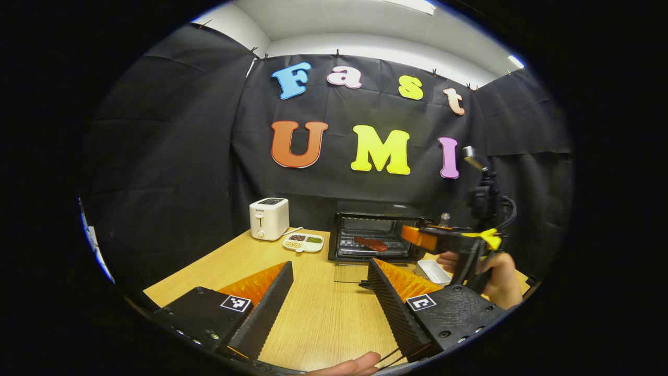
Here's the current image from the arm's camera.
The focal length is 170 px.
Input: 40 in — is the white toaster near <269, 218> closer than that to the camera?
Output: Yes
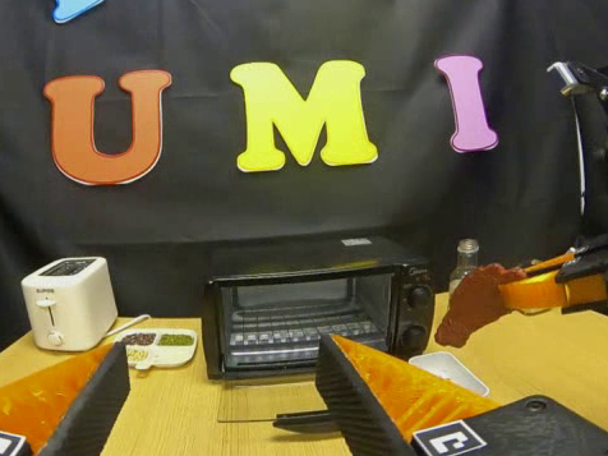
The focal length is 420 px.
Input: 15 in — is the smooth white plastic toaster near <69, 302> closer than that to the camera?
Output: No
